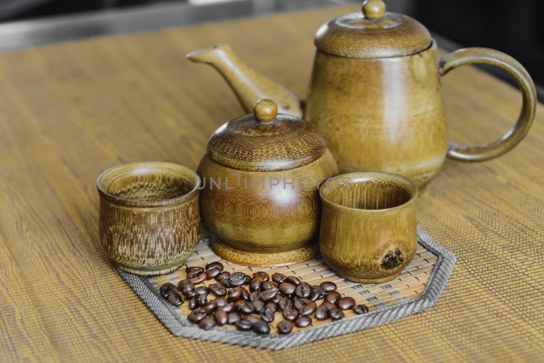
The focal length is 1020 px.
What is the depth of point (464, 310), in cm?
59.9
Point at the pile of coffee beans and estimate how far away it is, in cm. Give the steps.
Pixel: (255, 299)
Opposite edges: (159, 291), (367, 307)
Size in the image = √((367 − 159)² + (307 − 291)²) = 209 px
Physical size ≈ 12.4 cm
Depth = focal length × physical size ÷ size in the image = 1020 × 12.4 ÷ 209 = 60.5 cm
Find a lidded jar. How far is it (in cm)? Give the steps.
Pixel: (264, 187)
Opposite edges: (259, 265), (270, 101)
Size in the image = √((270 − 259)² + (265 − 101)²) = 164 px
Physical size ≈ 10.2 cm
Depth = focal length × physical size ÷ size in the image = 1020 × 10.2 ÷ 164 = 63.4 cm
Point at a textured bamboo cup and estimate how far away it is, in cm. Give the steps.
Pixel: (149, 215)
Opposite edges: (145, 163), (153, 274)
Size in the image = √((153 − 145)² + (274 − 163)²) = 111 px
Physical size ≈ 6.8 cm
Depth = focal length × physical size ÷ size in the image = 1020 × 6.8 ÷ 111 = 62.5 cm
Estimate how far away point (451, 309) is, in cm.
60.0
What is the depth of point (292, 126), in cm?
63.6
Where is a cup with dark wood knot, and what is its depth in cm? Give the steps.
Pixel: (368, 225)
Opposite edges: (364, 282), (372, 172)
Size in the image = √((372 − 364)² + (282 − 172)²) = 110 px
Physical size ≈ 6.7 cm
Depth = focal length × physical size ÷ size in the image = 1020 × 6.7 ÷ 110 = 62.1 cm
